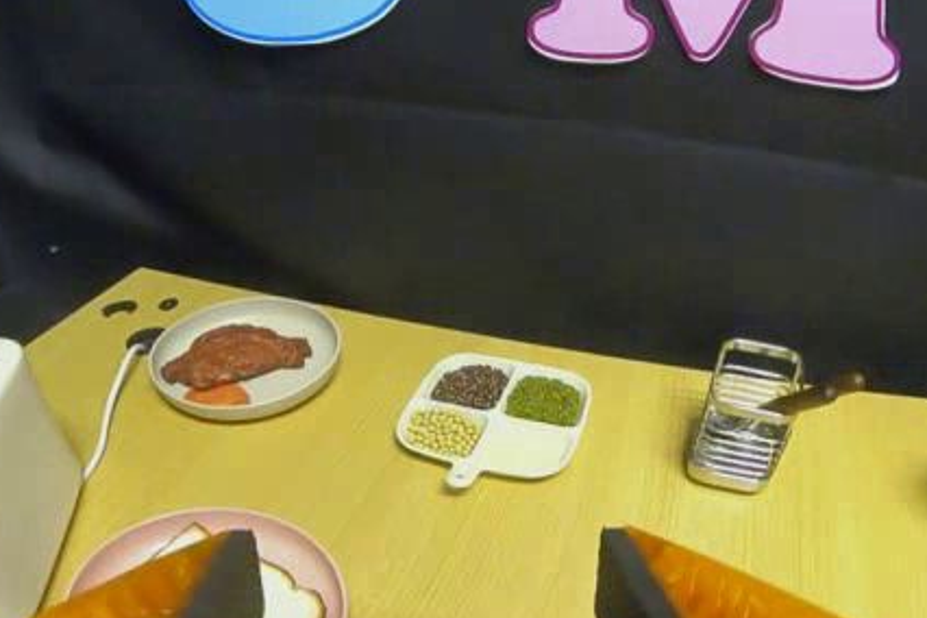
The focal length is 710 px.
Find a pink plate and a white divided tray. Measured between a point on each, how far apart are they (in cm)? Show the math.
Pink plate: at (290, 549), depth: about 46.8 cm
White divided tray: at (521, 451), depth: about 56.7 cm
Offset in the image plane: about 18.3 cm
Depth offset = 56.7 - 46.8 = 9.9 cm
Distance = sqrt(offset in the image plane^2 + depth offset^2) = sqrt(18.3^2 + 9.9^2) = 20.8 cm
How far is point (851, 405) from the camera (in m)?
0.603
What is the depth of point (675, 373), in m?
0.677
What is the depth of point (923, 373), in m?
0.646
